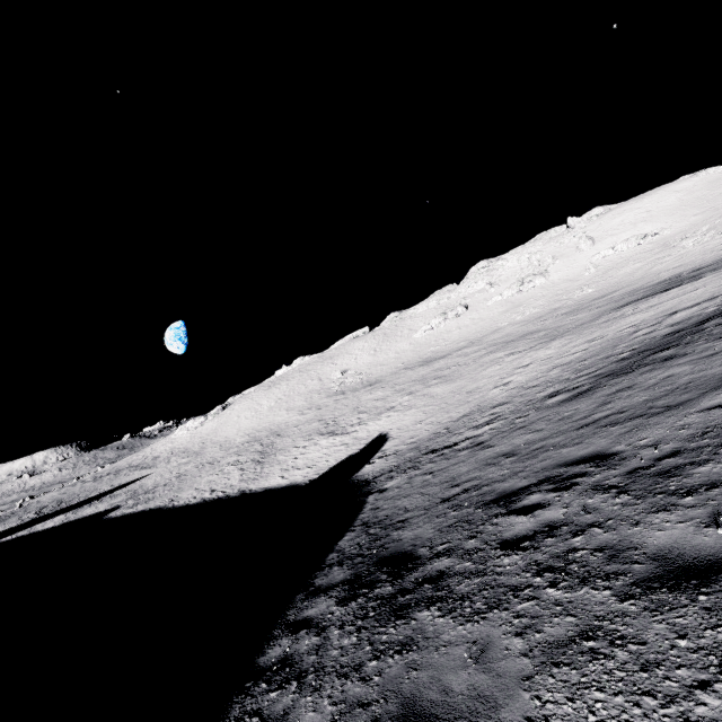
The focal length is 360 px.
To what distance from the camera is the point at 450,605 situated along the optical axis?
4430 millimetres

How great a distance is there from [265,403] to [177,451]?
61.1ft

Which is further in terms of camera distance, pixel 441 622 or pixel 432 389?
pixel 432 389

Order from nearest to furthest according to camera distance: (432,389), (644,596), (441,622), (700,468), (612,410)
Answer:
(644,596), (441,622), (700,468), (612,410), (432,389)

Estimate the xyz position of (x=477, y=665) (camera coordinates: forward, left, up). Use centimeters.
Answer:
(328, -106, -276)

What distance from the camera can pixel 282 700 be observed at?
161 inches

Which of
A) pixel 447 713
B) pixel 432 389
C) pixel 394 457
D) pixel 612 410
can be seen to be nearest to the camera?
pixel 447 713

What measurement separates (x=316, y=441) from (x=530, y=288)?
5028cm

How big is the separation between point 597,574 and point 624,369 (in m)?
12.6

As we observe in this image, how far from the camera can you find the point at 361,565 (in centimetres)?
736

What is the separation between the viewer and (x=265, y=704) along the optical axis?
414cm

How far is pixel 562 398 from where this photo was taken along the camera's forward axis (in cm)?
1457

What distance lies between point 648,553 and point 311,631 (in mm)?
4577

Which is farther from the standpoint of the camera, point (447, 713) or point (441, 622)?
point (441, 622)

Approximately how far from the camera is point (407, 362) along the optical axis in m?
64.9

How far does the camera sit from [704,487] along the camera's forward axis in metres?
4.37

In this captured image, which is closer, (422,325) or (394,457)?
(394,457)

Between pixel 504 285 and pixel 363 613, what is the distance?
77.9 m

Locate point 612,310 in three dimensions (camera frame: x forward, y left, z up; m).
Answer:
(31.84, -22.14, 4.43)

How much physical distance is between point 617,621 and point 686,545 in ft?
4.03

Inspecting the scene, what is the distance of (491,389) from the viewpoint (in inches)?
1096

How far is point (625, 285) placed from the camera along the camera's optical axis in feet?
152

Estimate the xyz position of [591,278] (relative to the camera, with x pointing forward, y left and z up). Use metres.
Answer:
(57.16, -36.53, 13.13)
